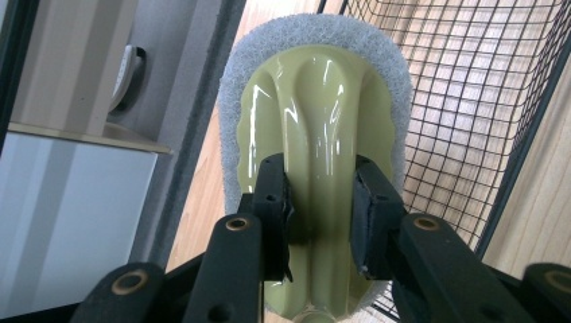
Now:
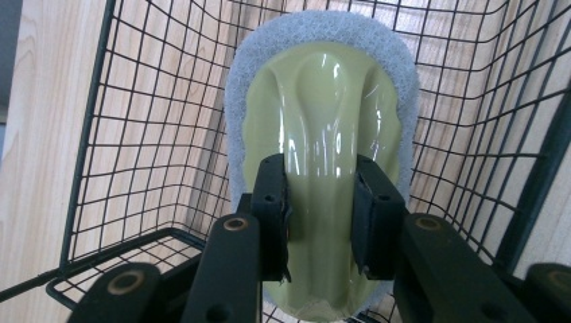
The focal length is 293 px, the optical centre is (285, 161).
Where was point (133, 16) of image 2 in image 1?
hidden
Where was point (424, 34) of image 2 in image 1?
[476, 115]
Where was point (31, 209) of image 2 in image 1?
[208, 207]
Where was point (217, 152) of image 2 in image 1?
hidden
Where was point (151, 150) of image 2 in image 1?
hidden
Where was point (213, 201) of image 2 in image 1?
hidden
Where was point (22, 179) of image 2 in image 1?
[204, 188]
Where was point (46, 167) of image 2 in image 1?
[221, 181]
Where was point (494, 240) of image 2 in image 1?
[525, 247]
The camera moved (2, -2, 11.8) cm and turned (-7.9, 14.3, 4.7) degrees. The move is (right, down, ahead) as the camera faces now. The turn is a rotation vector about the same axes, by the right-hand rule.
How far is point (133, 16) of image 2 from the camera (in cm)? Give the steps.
Match in image 1: hidden, so can't triangulate
Estimated depth ~ 20.6 cm
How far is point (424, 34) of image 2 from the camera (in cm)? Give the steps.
Match in image 1: (476, 115)
Lens distortion: small
Corrected for the turn = (476, 115) rotated by (7.9, -14.3, -4.7) degrees = (384, 69)
Parallax in x = 384 - 424 = -40 px
Pixels from centre = 384 - 285 = 99 px
Depth = (focal length * move right - pixels from centre * move ahead) / parallax = (293 * 2 - 99 * 11.8) / (-40) = (586 - 1168.2) / (-40) = -582.2 / (-40) = 14.6 cm
